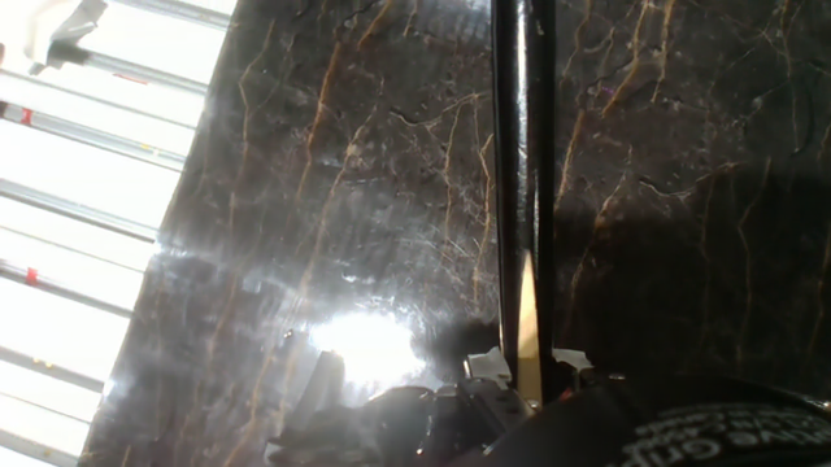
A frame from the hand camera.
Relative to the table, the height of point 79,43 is 0.0 cm.
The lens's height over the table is 33.1 cm.
